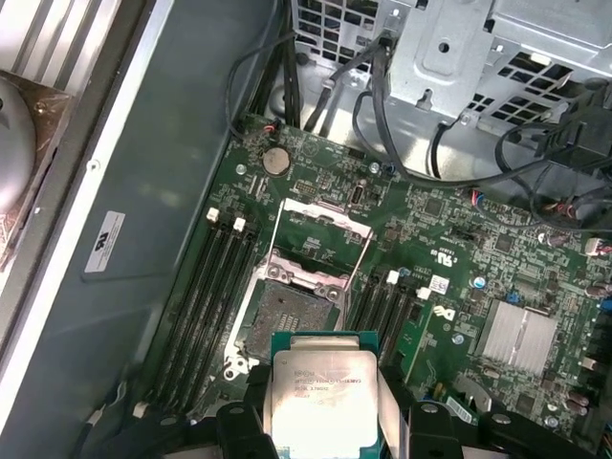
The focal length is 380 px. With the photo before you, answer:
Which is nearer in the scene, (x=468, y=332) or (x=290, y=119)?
(x=468, y=332)

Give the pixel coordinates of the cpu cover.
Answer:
(324, 213)

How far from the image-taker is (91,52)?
0.325 metres

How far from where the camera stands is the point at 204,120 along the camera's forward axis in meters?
0.237

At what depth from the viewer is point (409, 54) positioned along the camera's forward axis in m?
0.208

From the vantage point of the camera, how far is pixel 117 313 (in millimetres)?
217

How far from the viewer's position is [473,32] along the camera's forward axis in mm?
208

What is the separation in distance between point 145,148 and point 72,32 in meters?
0.240

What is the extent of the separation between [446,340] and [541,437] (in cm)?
18.8

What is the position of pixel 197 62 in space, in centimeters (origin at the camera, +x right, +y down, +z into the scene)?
(-5.5, -8.8, 19.5)

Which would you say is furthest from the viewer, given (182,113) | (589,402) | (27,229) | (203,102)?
(589,402)

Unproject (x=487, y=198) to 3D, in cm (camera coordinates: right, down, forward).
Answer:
(13.8, -2.7, 28.4)

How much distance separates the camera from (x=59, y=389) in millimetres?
186

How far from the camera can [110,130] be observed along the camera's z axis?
0.140 metres

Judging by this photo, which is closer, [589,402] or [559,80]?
[559,80]

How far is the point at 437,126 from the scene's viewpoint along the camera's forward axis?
0.301 metres

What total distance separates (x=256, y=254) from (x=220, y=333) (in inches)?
2.49

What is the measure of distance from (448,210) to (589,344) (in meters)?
0.141
